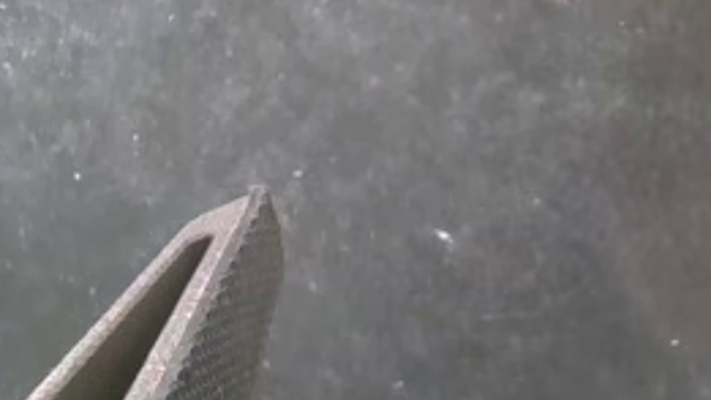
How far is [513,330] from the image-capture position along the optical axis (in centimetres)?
21.5

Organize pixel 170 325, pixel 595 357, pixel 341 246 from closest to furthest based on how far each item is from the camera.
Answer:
1. pixel 170 325
2. pixel 595 357
3. pixel 341 246

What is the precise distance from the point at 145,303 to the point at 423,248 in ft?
0.417

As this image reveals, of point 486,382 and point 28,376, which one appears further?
point 28,376

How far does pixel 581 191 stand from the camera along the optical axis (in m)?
0.221

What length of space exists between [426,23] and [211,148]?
6.6 cm

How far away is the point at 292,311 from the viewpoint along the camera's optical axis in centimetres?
22.9

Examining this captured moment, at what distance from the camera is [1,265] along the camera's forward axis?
0.251m

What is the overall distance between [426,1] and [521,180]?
0.058m

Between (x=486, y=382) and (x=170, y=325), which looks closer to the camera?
(x=170, y=325)

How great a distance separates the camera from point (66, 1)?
27.0 cm

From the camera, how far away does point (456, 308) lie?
219 mm

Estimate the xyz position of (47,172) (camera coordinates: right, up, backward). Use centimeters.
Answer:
(-7.9, 0.6, -25.6)

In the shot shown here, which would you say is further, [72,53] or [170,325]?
[72,53]

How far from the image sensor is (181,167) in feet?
0.811

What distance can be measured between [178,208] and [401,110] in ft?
0.208

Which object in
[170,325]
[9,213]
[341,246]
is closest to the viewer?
[170,325]

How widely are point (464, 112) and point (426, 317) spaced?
0.055 m

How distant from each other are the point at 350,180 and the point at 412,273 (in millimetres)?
30

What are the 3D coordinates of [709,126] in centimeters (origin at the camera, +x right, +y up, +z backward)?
(9.1, 2.0, -21.8)

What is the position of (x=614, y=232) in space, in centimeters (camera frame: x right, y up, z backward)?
(6.5, -0.8, -21.6)

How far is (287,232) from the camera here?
0.773 ft

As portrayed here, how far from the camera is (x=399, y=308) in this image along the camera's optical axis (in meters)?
0.223
